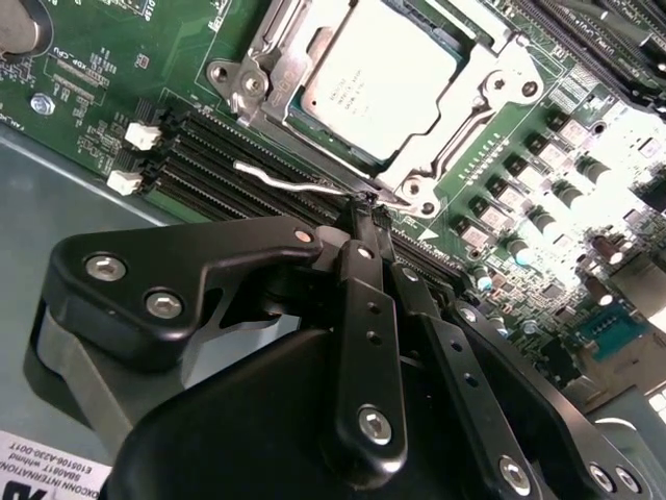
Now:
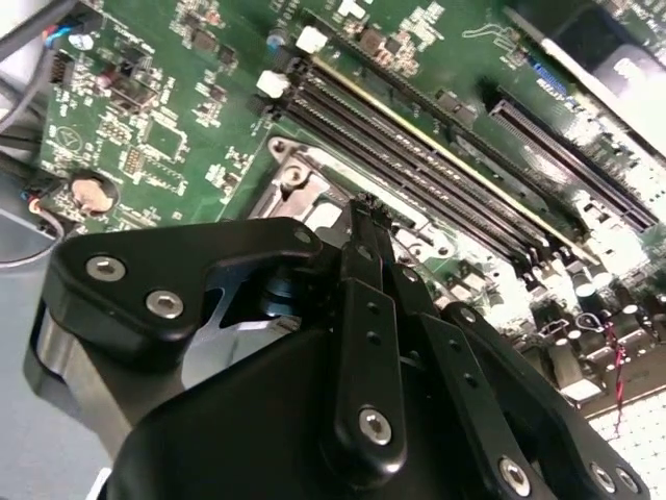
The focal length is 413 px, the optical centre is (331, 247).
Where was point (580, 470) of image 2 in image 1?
on the gripper
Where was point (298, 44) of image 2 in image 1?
out of view
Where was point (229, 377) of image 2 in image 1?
on the gripper
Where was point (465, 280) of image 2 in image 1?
[562, 132]
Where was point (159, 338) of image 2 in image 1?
on the gripper
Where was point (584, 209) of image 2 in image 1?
out of view
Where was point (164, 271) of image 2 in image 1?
on the gripper
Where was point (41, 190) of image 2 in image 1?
out of view
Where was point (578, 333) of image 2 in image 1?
out of view
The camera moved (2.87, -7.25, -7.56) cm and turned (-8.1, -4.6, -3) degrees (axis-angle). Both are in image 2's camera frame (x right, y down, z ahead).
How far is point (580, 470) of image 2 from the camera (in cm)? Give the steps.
Match in image 1: it moves with the camera, so can't triangulate
Depth by eye: about 7.6 cm
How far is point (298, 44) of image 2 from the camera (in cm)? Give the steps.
Match in image 1: out of view, so can't triangulate
Depth by eye: about 13.4 cm
